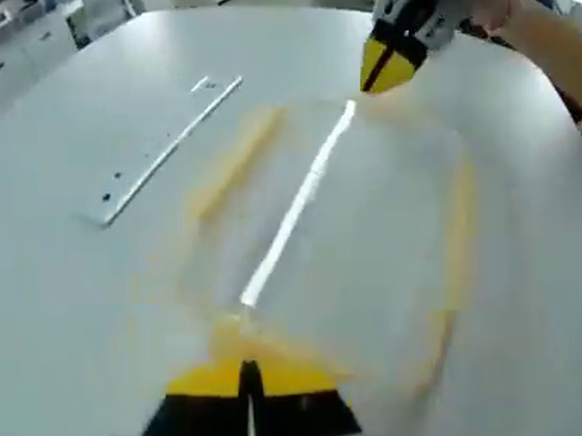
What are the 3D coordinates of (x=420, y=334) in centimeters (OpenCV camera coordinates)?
(9.2, 8.0, 20.1)

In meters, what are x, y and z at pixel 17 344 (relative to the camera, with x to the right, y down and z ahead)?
(-0.233, 0.114, 0.187)

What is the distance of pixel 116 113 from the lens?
40.6 cm

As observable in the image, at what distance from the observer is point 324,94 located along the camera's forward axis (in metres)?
0.395

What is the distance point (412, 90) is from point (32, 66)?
226.9 centimetres

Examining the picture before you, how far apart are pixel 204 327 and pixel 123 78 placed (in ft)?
1.636

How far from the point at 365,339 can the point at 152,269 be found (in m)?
0.171

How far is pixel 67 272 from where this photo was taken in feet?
0.776

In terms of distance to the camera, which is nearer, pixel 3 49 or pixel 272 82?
pixel 272 82

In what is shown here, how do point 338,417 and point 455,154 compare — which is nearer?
point 338,417

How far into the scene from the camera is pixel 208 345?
201 mm

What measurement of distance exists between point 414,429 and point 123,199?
319 mm

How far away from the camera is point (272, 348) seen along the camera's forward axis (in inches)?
7.88

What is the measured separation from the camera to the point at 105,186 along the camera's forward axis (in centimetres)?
30.6

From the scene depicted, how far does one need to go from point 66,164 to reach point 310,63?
1.271ft

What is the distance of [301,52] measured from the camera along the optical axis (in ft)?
1.612

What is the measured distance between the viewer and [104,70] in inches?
21.06

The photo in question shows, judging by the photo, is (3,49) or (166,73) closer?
(166,73)

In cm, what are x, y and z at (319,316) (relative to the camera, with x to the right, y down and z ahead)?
(2.1, 6.8, 21.4)

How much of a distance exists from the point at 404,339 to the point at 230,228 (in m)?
0.163

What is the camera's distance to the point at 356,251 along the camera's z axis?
247mm

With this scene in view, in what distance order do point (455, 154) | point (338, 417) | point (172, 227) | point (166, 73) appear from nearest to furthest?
point (338, 417)
point (172, 227)
point (455, 154)
point (166, 73)

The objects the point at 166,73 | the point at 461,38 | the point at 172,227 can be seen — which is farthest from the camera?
the point at 461,38
